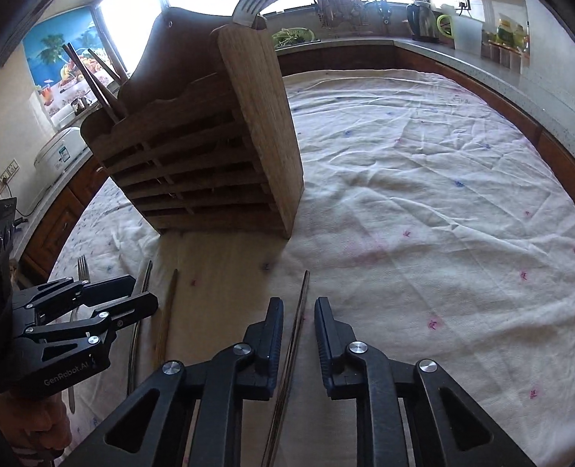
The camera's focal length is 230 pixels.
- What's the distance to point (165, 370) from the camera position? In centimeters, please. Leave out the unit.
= 6.1
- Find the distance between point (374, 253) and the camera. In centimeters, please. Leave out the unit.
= 13.0
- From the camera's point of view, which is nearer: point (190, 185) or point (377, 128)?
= point (190, 185)
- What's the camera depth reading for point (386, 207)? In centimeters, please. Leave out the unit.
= 15.0
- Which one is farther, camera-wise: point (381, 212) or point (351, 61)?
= point (351, 61)
